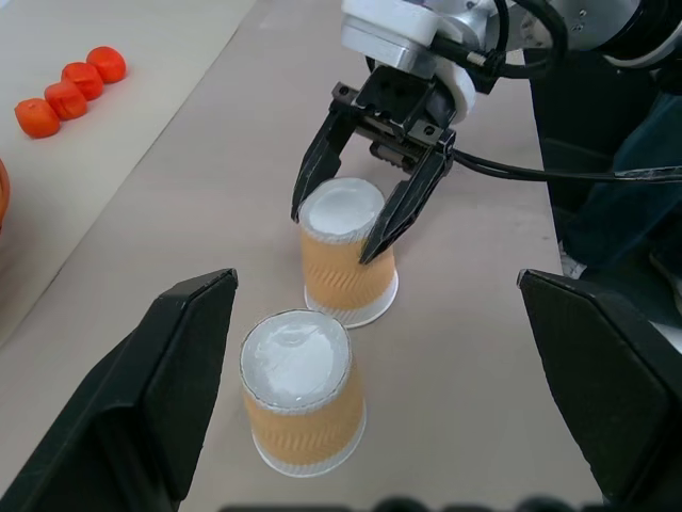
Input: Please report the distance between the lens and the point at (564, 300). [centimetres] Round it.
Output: 8 cm
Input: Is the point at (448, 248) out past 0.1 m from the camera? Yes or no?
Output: yes
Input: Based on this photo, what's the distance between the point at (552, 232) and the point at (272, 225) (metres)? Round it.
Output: 0.23 m
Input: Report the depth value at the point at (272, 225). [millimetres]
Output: 352 mm
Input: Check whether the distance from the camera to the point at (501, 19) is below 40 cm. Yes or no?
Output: yes
